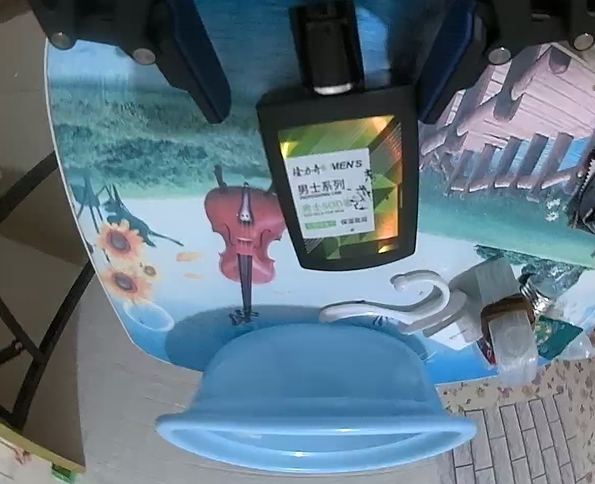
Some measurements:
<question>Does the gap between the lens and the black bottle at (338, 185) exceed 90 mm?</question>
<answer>yes</answer>
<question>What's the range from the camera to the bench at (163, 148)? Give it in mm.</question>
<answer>I'd estimate 141 mm.</answer>
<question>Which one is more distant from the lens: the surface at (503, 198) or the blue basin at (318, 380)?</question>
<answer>The blue basin at (318, 380) is further.</answer>
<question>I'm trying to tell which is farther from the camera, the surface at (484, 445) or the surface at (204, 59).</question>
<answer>The surface at (484, 445) is the more distant one.</answer>
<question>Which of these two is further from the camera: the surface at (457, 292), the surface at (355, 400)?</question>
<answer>The surface at (457, 292) is more distant.</answer>
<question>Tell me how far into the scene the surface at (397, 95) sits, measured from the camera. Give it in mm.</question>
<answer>98 mm or so.</answer>
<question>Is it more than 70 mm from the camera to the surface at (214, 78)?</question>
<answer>yes</answer>
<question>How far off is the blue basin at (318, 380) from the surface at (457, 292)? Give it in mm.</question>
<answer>About 109 mm.</answer>
